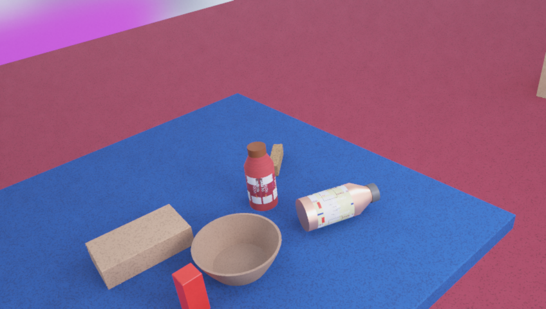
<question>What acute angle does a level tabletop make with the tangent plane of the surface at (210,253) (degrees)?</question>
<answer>About 60 degrees.</answer>
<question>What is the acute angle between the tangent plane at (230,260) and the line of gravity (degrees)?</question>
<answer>About 90 degrees.</answer>
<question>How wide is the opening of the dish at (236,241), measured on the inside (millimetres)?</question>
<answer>About 121 millimeters.</answer>
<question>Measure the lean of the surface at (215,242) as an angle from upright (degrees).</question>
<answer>About 30 degrees.</answer>
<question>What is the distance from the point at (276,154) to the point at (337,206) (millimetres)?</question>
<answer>About 216 millimeters.</answer>
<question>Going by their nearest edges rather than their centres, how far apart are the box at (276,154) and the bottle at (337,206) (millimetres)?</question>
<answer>About 128 millimeters.</answer>
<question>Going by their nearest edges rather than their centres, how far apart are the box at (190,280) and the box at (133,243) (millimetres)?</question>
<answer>About 99 millimeters.</answer>
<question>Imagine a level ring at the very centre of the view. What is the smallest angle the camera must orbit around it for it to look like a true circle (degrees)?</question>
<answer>About 59 degrees.</answer>
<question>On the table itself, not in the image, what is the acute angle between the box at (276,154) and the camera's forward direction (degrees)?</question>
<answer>About 11 degrees.</answer>
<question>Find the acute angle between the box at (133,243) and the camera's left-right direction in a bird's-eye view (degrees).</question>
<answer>About 36 degrees.</answer>
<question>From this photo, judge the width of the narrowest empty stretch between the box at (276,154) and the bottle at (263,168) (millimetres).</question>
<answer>About 53 millimeters.</answer>
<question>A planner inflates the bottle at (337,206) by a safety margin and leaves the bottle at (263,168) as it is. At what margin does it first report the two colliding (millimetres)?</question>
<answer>About 50 millimeters.</answer>
